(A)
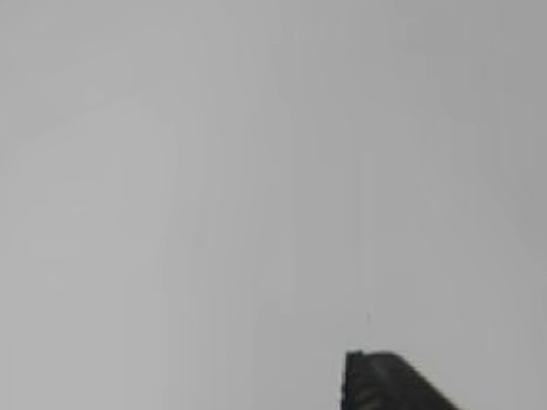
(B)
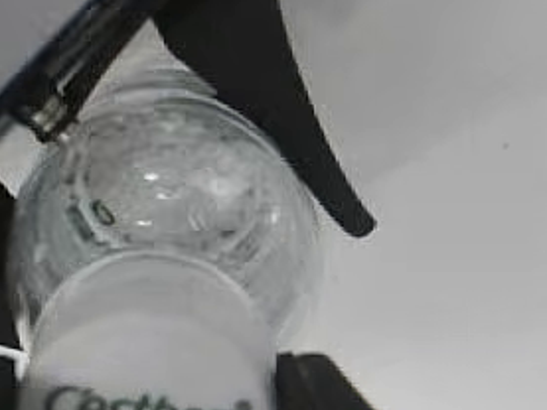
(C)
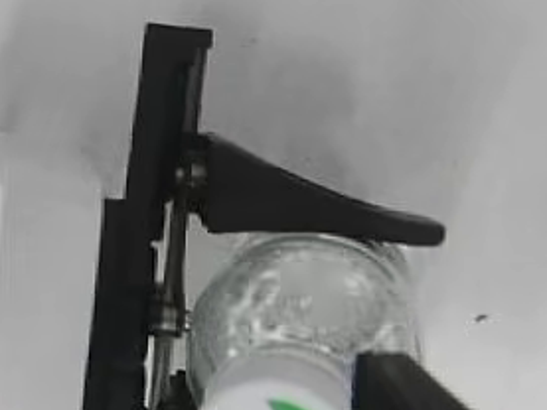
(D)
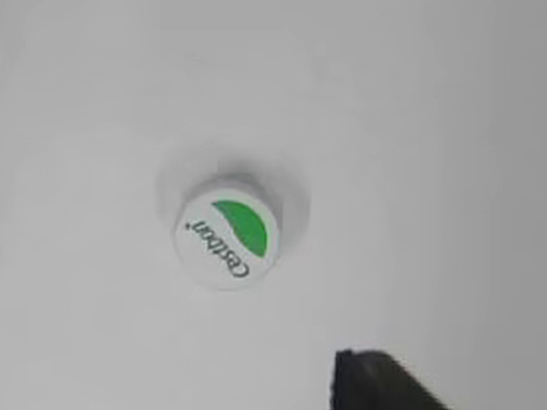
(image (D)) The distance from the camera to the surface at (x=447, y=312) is 29.6 cm.
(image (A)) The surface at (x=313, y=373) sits 39.9 cm from the camera.
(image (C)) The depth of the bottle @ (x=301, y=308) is 23.7 cm.
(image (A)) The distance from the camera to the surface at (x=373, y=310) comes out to 42.1 cm.
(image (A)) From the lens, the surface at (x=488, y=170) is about 47.7 cm away.
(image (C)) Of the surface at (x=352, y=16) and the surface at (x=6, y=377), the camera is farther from the surface at (x=352, y=16).
